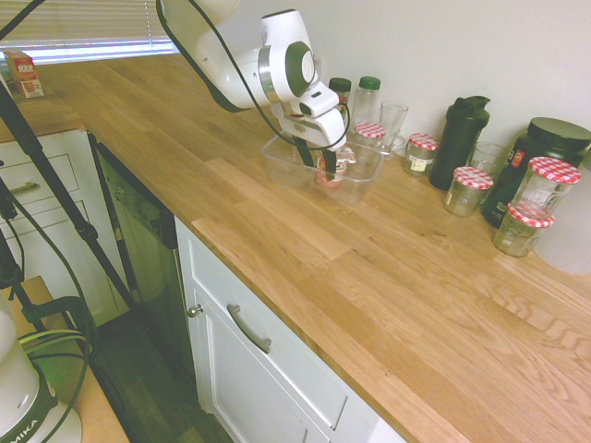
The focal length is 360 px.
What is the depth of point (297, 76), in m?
0.581
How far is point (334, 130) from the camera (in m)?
0.693
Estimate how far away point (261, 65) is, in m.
0.582
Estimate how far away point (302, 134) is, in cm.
78.8
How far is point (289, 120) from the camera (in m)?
0.803
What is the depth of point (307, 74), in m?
0.604
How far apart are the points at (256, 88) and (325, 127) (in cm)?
15.5
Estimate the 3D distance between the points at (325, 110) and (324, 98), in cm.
2.4
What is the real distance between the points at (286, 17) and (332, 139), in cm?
22.4
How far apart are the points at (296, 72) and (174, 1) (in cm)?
22.4
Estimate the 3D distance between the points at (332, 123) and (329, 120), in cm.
0.9
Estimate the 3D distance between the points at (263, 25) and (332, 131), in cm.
21.9
